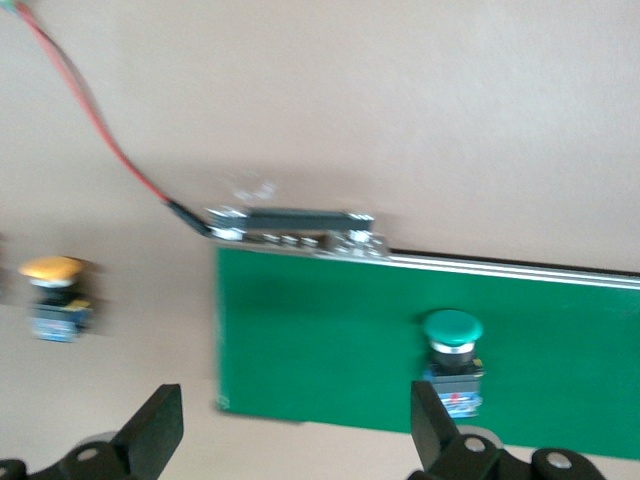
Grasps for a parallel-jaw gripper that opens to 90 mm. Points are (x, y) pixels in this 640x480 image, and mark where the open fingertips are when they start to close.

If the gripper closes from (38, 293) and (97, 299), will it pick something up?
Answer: Yes

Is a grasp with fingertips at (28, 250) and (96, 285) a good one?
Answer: Yes

